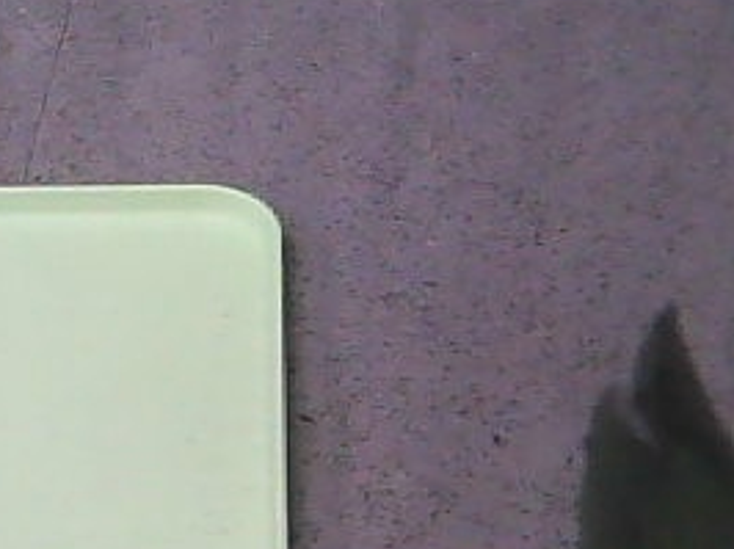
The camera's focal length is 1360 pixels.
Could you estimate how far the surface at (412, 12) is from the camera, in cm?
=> around 71.8 centimeters
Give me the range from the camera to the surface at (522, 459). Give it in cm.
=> around 47.7 centimeters
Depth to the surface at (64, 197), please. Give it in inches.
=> around 22.1 inches
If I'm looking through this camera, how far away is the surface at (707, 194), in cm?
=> around 59.9 centimeters
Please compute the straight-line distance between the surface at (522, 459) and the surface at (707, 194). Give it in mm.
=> around 180 millimeters
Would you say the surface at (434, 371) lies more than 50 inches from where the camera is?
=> no
